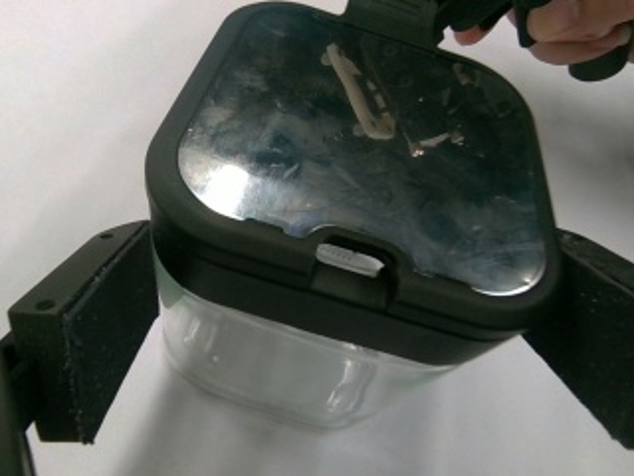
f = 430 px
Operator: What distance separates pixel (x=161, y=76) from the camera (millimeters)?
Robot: 208 mm
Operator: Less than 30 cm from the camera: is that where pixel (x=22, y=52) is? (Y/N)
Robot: Y
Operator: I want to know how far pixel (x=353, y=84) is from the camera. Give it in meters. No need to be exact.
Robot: 0.08 m
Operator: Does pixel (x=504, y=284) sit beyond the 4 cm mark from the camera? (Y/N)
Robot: Y
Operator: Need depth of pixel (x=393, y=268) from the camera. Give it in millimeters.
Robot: 73 mm
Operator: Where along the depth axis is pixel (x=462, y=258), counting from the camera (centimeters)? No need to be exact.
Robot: 8 cm
